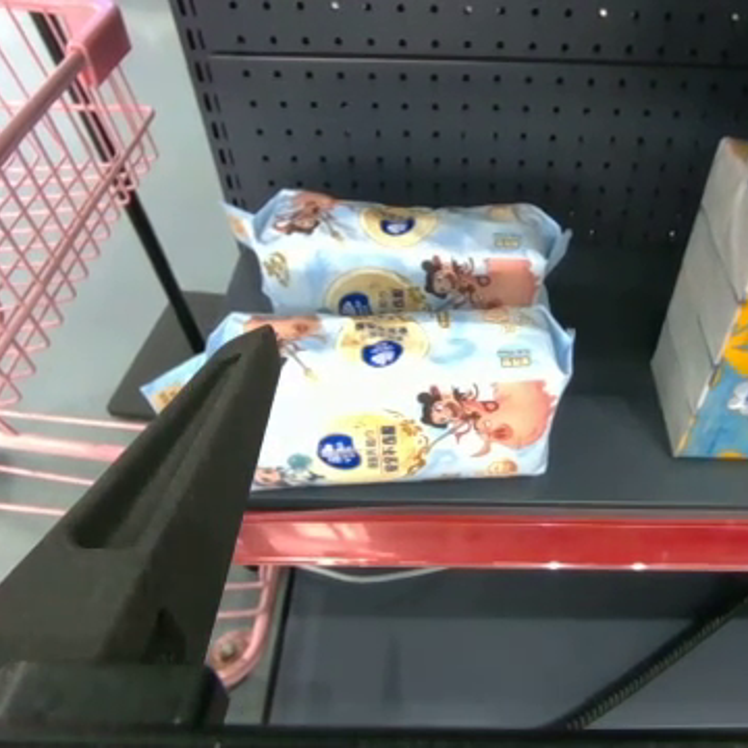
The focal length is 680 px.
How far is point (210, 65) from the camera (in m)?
0.536
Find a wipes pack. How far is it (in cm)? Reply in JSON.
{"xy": [418, 391], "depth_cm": 39.8}
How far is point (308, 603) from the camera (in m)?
0.829
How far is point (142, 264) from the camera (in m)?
1.323
